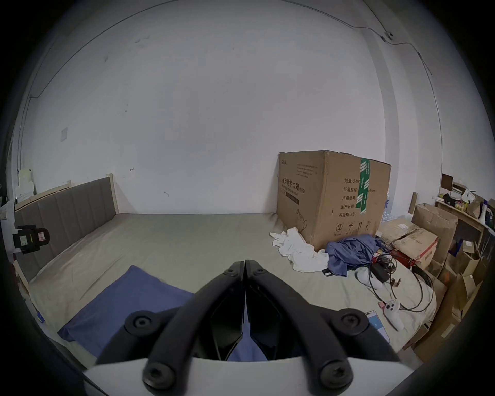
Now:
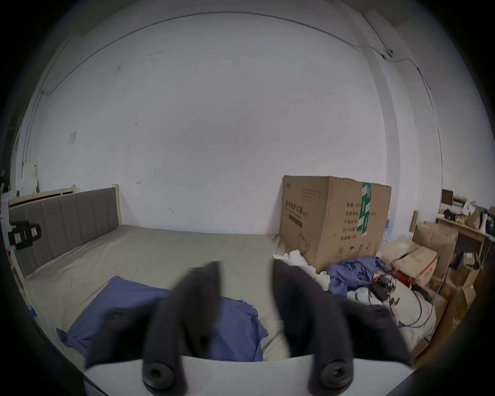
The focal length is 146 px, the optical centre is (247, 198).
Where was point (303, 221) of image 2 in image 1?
[300, 197]
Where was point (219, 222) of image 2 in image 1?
[215, 203]
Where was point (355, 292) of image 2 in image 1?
[355, 271]
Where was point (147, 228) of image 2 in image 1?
[143, 215]
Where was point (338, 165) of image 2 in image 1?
[335, 142]
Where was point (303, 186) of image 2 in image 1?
[298, 162]
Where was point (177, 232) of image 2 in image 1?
[174, 215]
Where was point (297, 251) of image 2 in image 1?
[294, 229]
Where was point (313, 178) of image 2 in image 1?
[309, 152]
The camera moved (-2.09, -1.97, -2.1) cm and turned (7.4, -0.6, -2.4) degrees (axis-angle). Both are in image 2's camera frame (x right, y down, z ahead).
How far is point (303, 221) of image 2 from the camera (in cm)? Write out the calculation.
In image 1: (300, 197)
Lens distortion: small
With the camera's turn undone = (300, 197) rotated by (-7.4, 0.6, 2.4) degrees = (302, 218)
Parallax in y = 218 - 221 = -3 px, too small to triangulate
Depth by eye ≈ 78.8 cm
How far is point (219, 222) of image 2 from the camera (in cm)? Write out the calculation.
In image 1: (215, 203)
Lens distortion: small
With the camera's turn undone = (215, 203) rotated by (-7.4, 0.6, 2.4) degrees = (216, 221)
Parallax in x = 216 - 219 = -3 px, too small to triangulate
Depth by eye ≈ 116.5 cm
